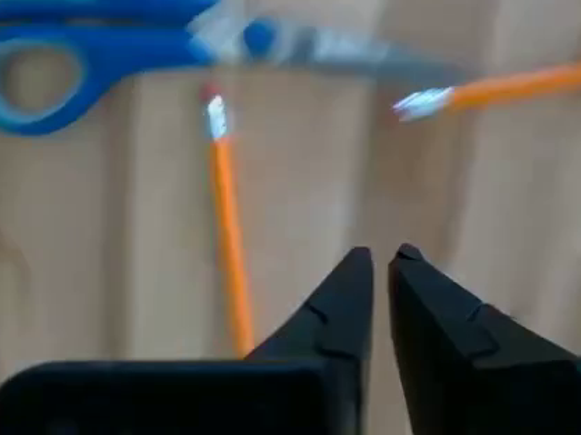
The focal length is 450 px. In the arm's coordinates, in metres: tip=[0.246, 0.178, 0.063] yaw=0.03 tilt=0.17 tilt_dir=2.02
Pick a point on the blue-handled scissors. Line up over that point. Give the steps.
Blue-handled scissors: pixel (195, 35)
Going straight down, the gripper lands at: (381, 198)
Gap right in the picture ≈ -0.068 m
Gap up in the picture ≈ 0.062 m
Picture right, in the arm's axes = (cos(yaw), sin(yaw)) = (cos(0.03), sin(0.03)) = (1.000, 0.030)
Picture up, in the arm's axes = (-sin(yaw), cos(yaw)) = (-0.030, 1.000)
Move = gap right × picture right + gap up × picture up = -0.068 × (1.000, 0.030) + 0.062 × (-0.030, 1.000) = (-0.070, 0.060) m
Goal = tip + move = (0.246, 0.178) + (-0.070, 0.060) = (0.176, 0.238) m
Distance to move = √((-0.070)² + 0.060²) = 0.092 m
Lined up to begin with (within 0.02 m)? 0.092 ≥ 0.02, so no
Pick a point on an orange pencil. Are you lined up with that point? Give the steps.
Orange pencil: pixel (216, 109)
Going straight down, the gripper lands at: (381, 198)
Gap right in the picture ≈ -0.064 m
Gap up in the picture ≈ 0.036 m
Picture right, in the arm's axes = (cos(yaw), sin(yaw)) = (cos(0.03), sin(0.03)) = (1.000, 0.030)
Picture up, in the arm's axes = (-sin(yaw), cos(yaw)) = (-0.030, 1.000)
Move = gap right × picture right + gap up × picture up = -0.064 × (1.000, 0.030) + 0.036 × (-0.030, 1.000) = (-0.065, 0.034) m
Goal = tip + move = (0.246, 0.178) + (-0.065, 0.034) = (0.181, 0.212) m
Distance to move = √((-0.065)² + 0.034²) = 0.073 m
Lined up (within 0.02 m)? 0.073 ≥ 0.02, so no
